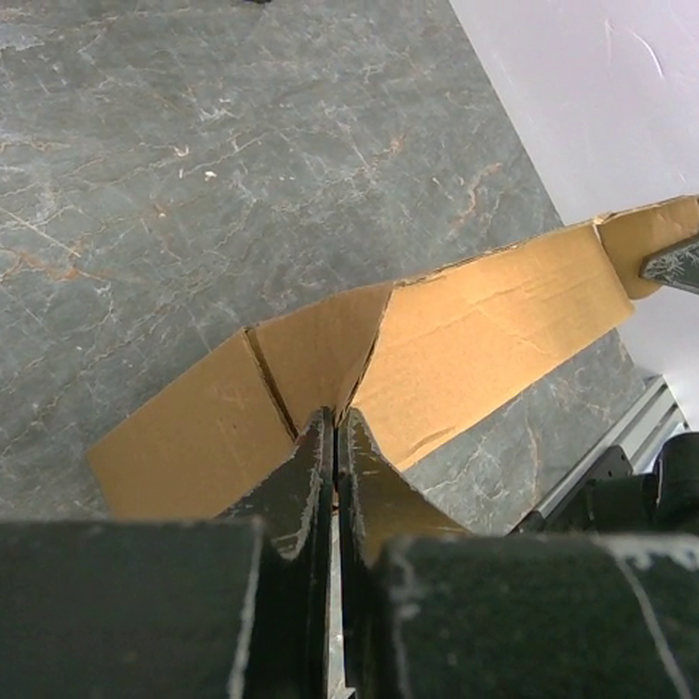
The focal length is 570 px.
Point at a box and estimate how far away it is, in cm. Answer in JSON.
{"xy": [430, 350], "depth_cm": 20.6}
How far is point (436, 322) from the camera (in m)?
0.21
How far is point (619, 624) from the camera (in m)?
0.03
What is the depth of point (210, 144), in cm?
42.0
